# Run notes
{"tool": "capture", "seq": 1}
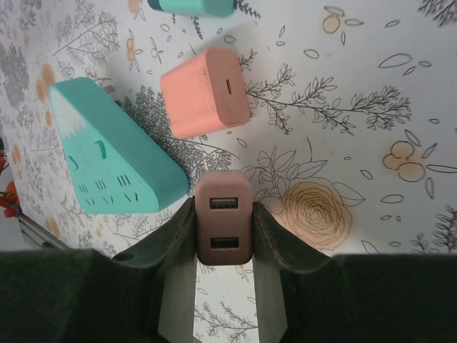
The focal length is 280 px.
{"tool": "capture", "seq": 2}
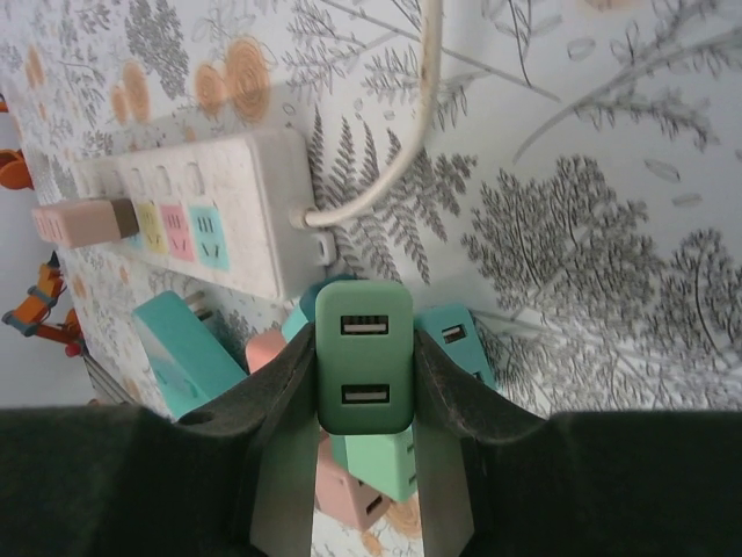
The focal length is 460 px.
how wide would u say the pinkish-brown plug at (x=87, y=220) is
approximately 30 millimetres
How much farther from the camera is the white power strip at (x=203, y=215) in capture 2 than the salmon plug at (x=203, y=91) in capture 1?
96 millimetres
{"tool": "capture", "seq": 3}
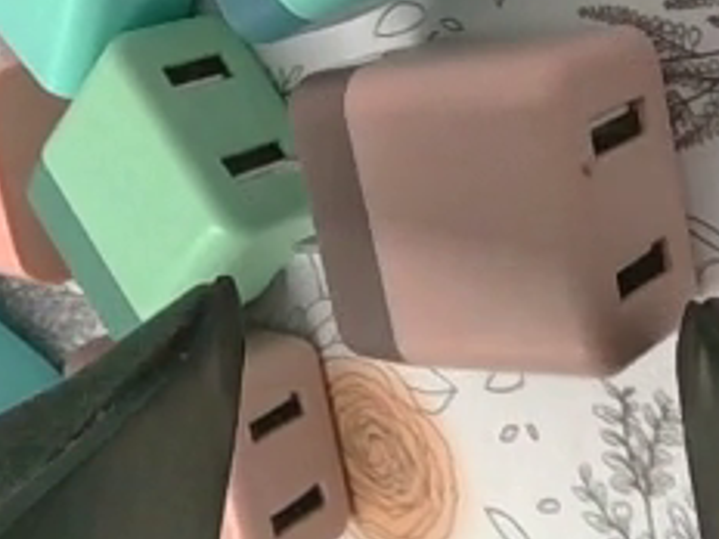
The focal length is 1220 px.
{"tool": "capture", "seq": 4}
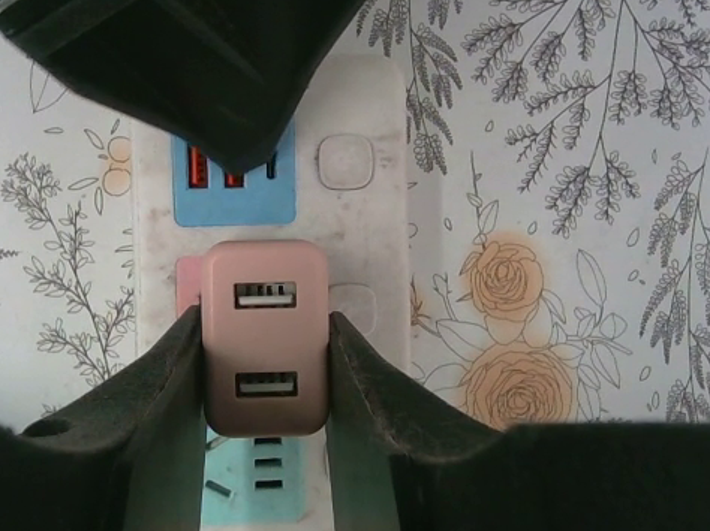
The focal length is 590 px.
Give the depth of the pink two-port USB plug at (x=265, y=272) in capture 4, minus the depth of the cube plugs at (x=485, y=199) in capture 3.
-27 millimetres
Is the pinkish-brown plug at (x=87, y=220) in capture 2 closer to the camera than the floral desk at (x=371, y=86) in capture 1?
no
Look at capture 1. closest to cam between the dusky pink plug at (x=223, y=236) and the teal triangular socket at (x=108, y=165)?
the dusky pink plug
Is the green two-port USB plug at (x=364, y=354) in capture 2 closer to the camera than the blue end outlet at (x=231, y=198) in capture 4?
yes
